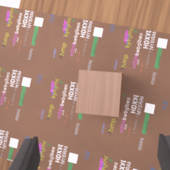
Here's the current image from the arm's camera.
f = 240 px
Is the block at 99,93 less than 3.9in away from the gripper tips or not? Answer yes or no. Yes
